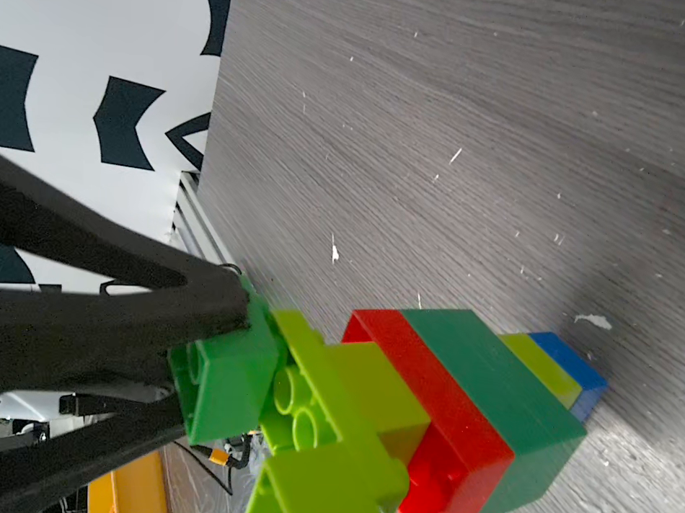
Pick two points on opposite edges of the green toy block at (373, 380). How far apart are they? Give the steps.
Actual size: about 3.3 cm
Edge pixels: (350, 344), (417, 447)
Apparent size = sqrt((417 - 350)^2 + (447 - 344)^2) = 123 px
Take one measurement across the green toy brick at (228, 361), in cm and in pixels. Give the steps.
Actual size: about 3.2 cm
Edge pixels: (175, 383), (281, 340)
Apparent size = sqrt((281 - 175)^2 + (383 - 340)^2) = 114 px
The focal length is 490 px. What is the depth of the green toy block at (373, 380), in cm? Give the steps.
Distance from the camera = focal length * actual size / apparent size = 490 * 3.3 / 123 = 13.1 cm
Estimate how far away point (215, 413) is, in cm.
12.8
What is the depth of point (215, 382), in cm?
12.3
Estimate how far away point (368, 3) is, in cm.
32.8
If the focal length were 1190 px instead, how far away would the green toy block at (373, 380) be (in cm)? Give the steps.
Distance from the camera = focal length * actual size / apparent size = 1190 * 3.3 / 123 = 31.9 cm
